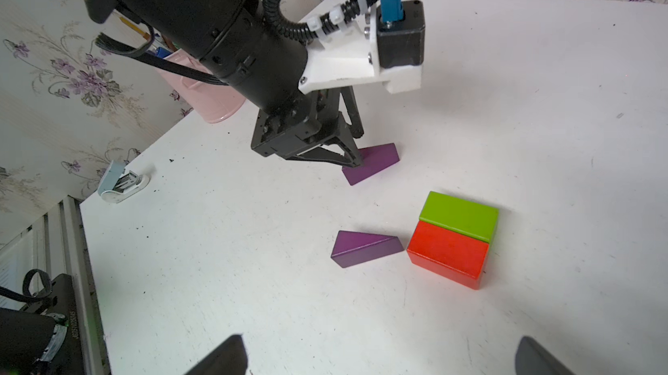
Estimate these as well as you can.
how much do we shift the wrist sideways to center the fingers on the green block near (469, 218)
Close to 7.9 centimetres to the right.
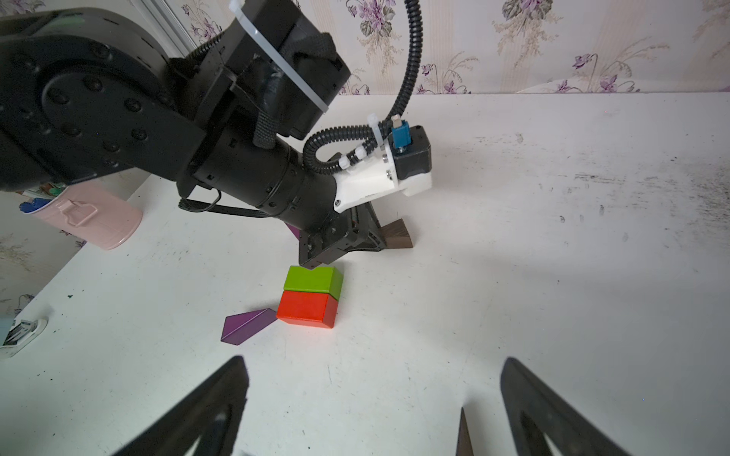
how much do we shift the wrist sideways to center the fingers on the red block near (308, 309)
Close to 6.5 centimetres to the left.
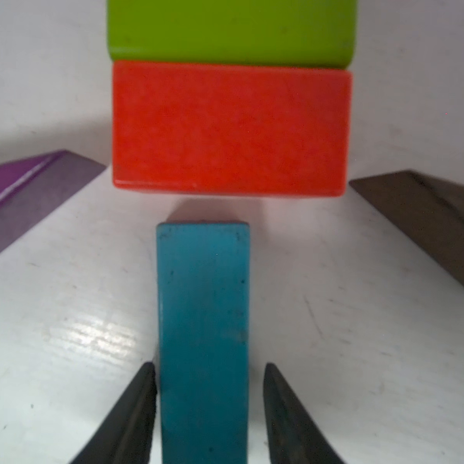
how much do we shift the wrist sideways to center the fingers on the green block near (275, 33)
Close to 1.7 centimetres to the right.
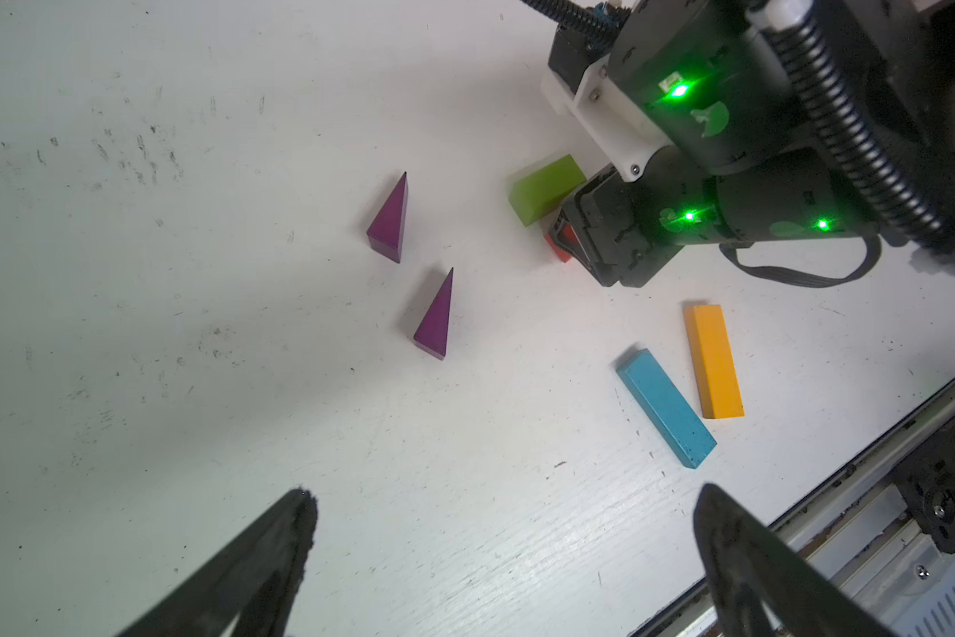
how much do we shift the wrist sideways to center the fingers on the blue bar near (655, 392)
Close to 12.1 centimetres to the right.
